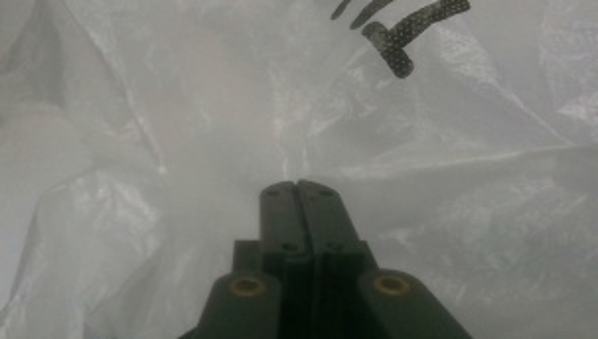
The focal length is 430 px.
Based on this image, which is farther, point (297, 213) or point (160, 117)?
point (160, 117)

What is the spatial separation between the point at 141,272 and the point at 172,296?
0.016 m

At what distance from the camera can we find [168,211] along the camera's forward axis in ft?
0.537

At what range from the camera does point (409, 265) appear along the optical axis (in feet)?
0.451

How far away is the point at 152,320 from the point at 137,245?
30 mm

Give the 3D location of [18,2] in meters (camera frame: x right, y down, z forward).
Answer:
(-0.160, -0.096, 0.234)

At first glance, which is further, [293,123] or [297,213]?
[293,123]

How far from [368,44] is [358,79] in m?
0.014

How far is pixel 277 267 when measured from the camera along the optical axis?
0.257 ft

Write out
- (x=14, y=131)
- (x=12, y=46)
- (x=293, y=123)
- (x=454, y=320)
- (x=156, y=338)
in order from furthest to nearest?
(x=12, y=46)
(x=14, y=131)
(x=293, y=123)
(x=156, y=338)
(x=454, y=320)

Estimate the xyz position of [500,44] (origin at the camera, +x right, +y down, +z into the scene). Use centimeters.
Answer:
(6.8, -4.3, 15.6)

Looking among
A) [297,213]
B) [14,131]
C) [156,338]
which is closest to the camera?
[297,213]

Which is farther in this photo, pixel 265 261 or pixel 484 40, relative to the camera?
pixel 484 40

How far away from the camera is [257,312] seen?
6.2cm

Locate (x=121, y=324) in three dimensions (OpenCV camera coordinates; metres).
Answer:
(-0.063, 0.055, 0.145)

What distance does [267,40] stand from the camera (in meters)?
0.178

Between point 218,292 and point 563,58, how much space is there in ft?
0.451

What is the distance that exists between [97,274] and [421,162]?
0.126 meters

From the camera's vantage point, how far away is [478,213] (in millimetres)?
134

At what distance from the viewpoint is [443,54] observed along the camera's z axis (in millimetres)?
159

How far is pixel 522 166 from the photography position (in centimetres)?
13.6

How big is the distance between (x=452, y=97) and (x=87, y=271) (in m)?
0.149

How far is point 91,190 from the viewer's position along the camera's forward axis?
171 millimetres
